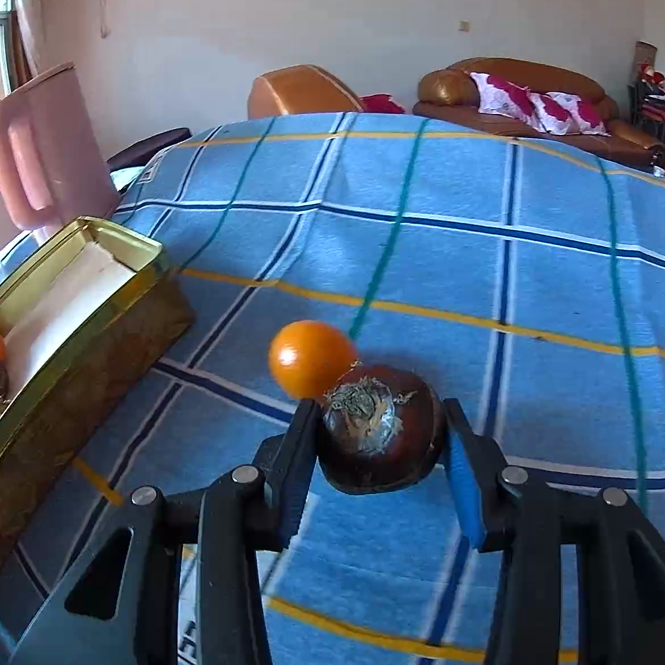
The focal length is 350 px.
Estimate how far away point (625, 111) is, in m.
2.592
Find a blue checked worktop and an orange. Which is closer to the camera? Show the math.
Blue checked worktop: at (543, 291), depth ≈ 19.3 cm
Orange: at (310, 359), depth ≈ 13.7 cm
Compare the depths: 13.7 < 19.3
Closer: orange
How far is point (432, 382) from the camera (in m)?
0.159
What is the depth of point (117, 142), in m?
1.648
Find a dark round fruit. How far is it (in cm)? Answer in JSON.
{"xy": [380, 430], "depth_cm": 9.7}
